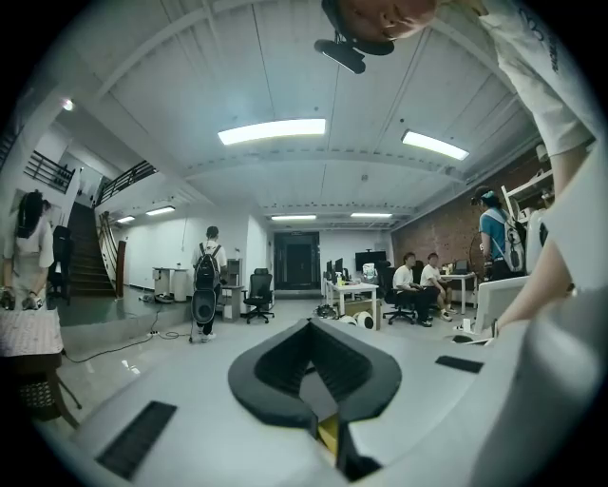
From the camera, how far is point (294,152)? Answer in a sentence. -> The depth of point (294,152) is 201.8 cm.
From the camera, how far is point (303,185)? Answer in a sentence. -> The depth of point (303,185) is 302.2 cm.
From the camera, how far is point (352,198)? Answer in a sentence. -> The depth of point (352,198) is 356.6 cm.
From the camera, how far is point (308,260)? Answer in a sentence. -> The depth of point (308,260) is 493.1 cm.
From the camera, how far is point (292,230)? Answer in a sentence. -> The depth of point (292,230) is 493.8 cm.
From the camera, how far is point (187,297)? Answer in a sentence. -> The depth of point (187,297) is 262.3 cm.
